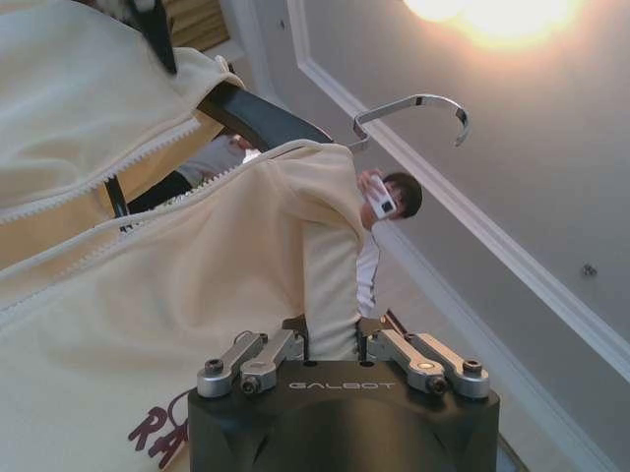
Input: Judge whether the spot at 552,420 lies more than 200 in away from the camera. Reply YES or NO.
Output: NO
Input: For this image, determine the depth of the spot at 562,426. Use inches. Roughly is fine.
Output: It's roughly 101 in from the lens.
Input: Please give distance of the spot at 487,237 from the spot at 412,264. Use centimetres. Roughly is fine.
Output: Approximately 102 cm.
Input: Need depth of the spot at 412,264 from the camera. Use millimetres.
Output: Looks like 3246 mm.
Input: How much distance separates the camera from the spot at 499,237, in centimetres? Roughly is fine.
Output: Approximately 223 cm.
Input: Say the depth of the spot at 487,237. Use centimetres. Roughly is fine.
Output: 227 cm.
